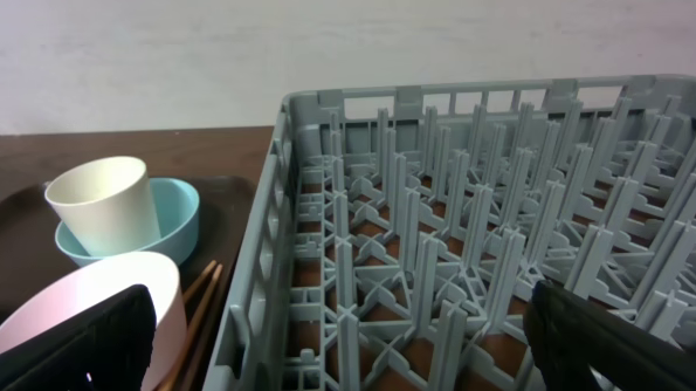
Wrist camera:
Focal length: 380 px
How far apart are the jaw tips and the grey rack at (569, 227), in cm? Round it. Leave out the unit. Answer: 33
